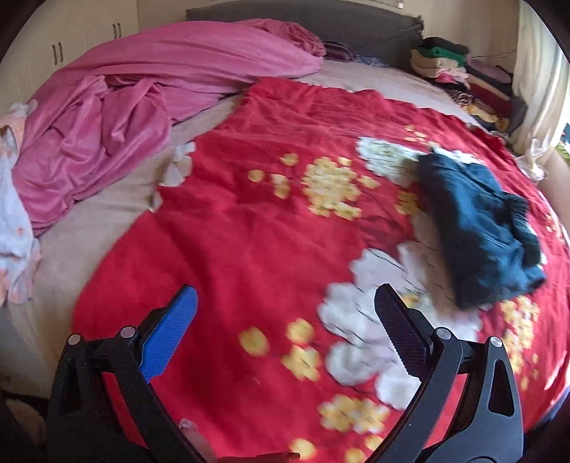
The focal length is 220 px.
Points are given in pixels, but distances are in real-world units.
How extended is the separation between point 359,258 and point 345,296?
0.130ft

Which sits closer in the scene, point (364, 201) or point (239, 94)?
point (364, 201)

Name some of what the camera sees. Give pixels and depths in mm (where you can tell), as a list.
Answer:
- pink sheet [143, 107]: 308 mm
- pants [481, 228]

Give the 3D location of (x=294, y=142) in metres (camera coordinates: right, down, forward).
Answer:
(0.012, -0.108, 0.266)

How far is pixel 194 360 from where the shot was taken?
0.121 meters

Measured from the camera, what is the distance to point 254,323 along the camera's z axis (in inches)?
5.43

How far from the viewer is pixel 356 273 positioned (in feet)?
0.548

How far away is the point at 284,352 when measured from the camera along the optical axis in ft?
0.418

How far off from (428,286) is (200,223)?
212mm

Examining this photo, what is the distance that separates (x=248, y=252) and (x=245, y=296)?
0.040m

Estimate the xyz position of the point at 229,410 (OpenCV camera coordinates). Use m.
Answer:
(-0.035, 0.119, 0.102)

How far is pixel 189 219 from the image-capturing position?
198mm

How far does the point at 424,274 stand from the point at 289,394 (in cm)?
14.5

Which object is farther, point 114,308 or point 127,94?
point 127,94

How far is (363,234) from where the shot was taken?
0.194m

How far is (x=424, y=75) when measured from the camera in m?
1.149

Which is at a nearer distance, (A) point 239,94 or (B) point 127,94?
(B) point 127,94

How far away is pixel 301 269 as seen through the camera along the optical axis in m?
0.171
